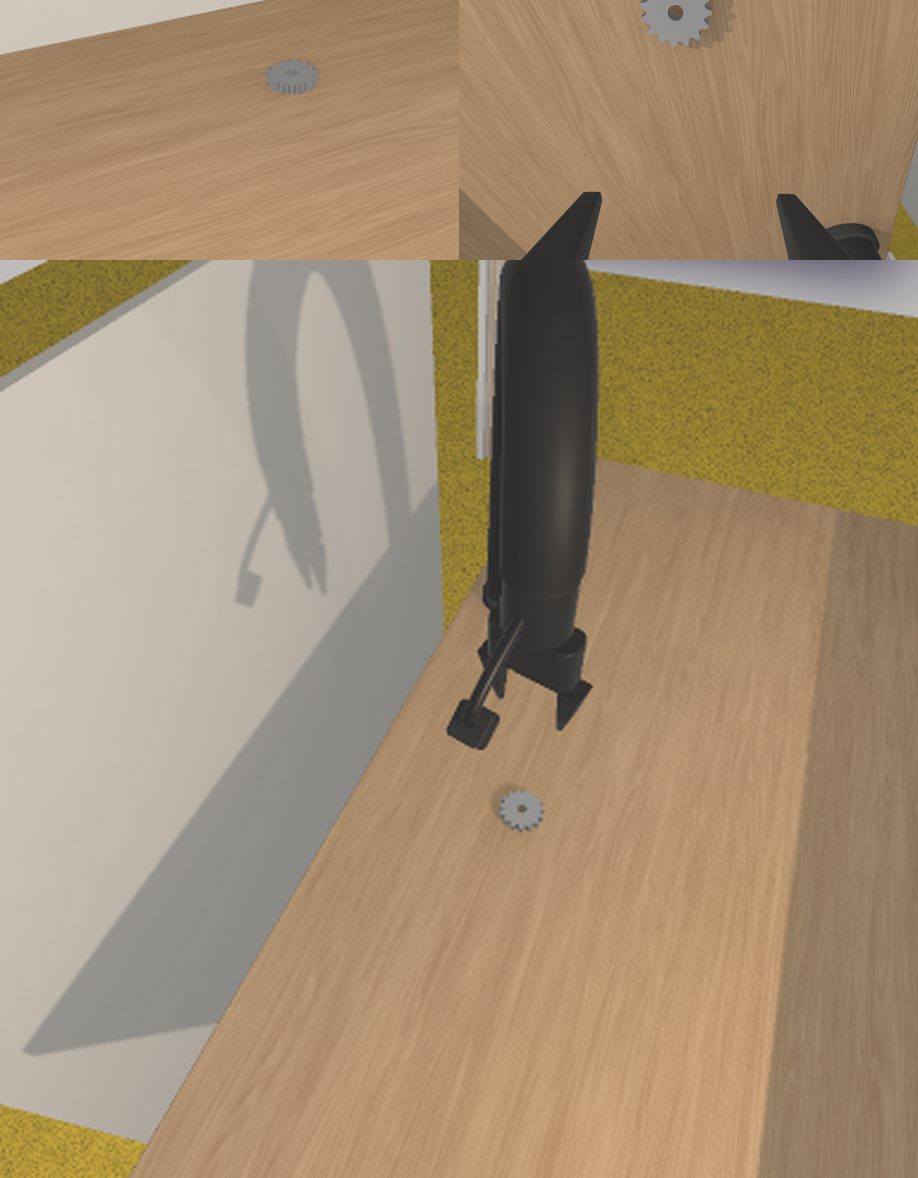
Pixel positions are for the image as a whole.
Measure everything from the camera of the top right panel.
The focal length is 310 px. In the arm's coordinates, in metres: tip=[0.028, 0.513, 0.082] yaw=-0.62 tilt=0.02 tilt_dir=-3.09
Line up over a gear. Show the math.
Gear: at (674, 24)
Going straight down, the gripper lands at: (694, 35)
Offset right in the picture ≈ -0.017 m
Offset up in the picture ≈ 0.010 m
Picture right, in the arm's axes = (cos(yaw), sin(yaw)) = (cos(-0.62), sin(-0.62)) = (0.814, -0.581)
Picture up, in the arm's axes = (-sin(yaw), cos(yaw)) = (0.581, 0.814)
Move = offset right × picture right + offset up × picture up = -0.017 × (0.814, -0.581) + 0.010 × (0.581, 0.814) = (-0.008, 0.018) m
Target = tip + move = (0.028, 0.513) + (-0.008, 0.018) = (0.020, 0.531) m
Length of the move = √((-0.008)² + 0.018²) = 0.01970 m
Lined up already (within 0.02 m)? 0.01970 < 0.02, so yes
